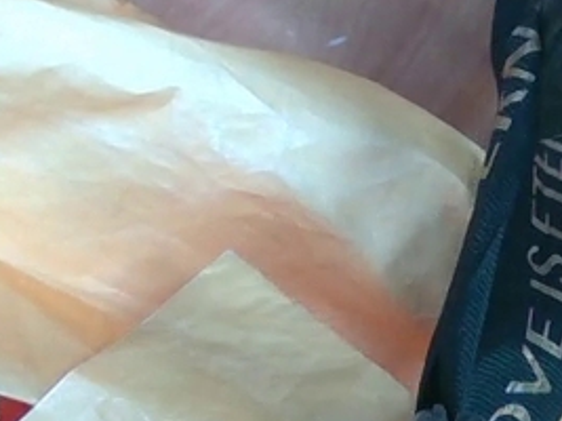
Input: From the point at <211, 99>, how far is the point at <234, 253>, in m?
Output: About 0.026 m.
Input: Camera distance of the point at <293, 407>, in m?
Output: About 0.159 m.
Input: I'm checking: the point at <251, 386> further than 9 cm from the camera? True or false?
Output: True.
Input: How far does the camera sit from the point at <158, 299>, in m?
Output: About 0.178 m.
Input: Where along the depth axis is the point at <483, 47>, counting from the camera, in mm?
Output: About 225 mm.
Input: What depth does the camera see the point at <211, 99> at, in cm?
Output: About 16.0 cm.
